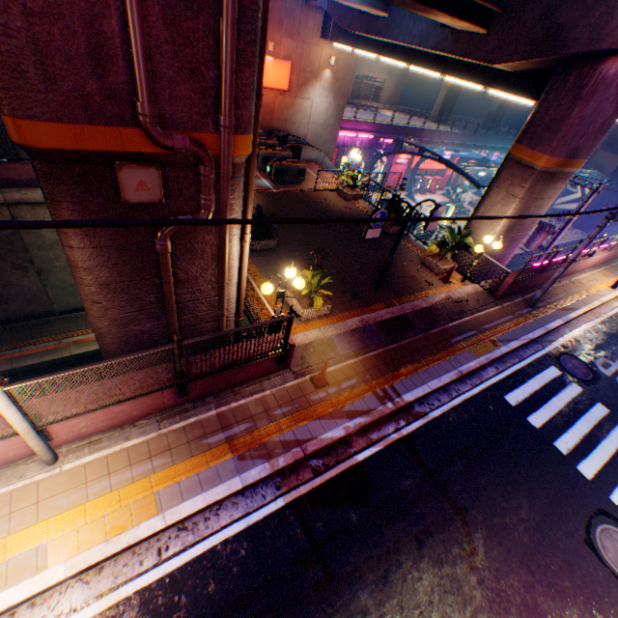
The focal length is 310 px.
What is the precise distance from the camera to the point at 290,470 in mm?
6473

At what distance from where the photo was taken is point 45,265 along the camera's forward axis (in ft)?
43.8

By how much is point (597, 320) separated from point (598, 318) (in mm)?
249

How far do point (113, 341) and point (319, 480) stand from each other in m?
5.28

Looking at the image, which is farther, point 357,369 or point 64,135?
point 357,369

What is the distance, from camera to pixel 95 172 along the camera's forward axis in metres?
4.50

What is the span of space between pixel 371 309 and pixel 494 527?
6293mm

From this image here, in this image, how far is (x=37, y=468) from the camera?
5434 mm

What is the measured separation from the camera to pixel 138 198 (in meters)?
4.86

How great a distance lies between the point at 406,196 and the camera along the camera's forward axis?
38375mm

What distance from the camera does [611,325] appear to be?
1368 cm

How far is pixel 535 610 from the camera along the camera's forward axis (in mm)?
5578

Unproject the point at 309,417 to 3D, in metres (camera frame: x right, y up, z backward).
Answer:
(0.01, -2.54, -7.23)

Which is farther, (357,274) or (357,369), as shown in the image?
(357,274)

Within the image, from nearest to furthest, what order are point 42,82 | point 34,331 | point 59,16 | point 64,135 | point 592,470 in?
point 59,16 < point 42,82 < point 64,135 < point 592,470 < point 34,331

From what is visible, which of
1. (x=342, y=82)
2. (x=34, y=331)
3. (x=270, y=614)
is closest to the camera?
(x=270, y=614)

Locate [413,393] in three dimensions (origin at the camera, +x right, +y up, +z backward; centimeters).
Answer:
(284, -229, -839)

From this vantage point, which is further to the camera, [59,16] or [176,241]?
[176,241]

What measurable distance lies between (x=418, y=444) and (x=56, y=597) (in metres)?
7.10

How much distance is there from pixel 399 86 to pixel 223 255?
61859mm

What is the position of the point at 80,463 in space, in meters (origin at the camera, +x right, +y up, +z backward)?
(-4.17, -2.82, -5.65)

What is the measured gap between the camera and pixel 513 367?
10.3 m

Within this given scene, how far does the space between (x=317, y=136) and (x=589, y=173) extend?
131 feet
